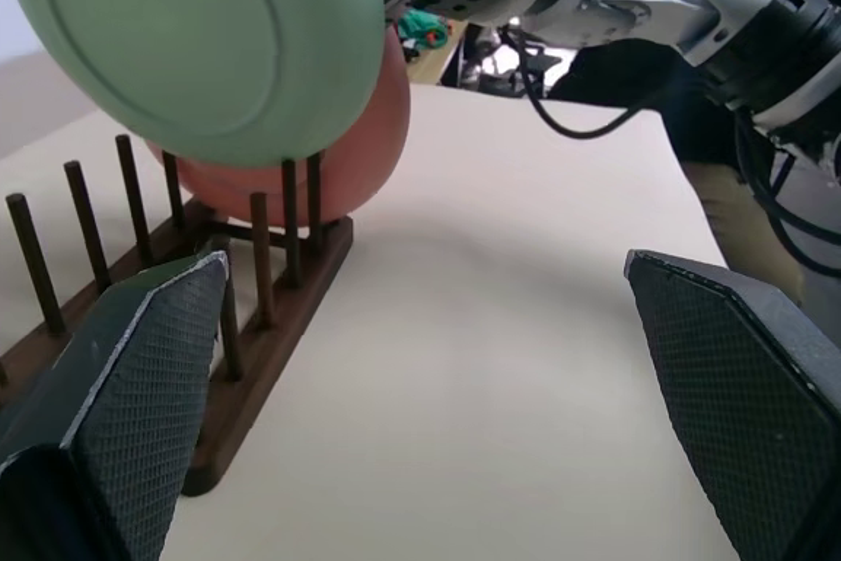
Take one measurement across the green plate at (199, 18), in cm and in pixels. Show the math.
Physical size ≈ 15.8 cm
Edge pixels: (28, 18), (382, 18)
Apparent size = 382 − 28 = 354 px
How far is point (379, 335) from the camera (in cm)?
32.0
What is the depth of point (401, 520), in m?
0.226
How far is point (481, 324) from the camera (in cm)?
33.2
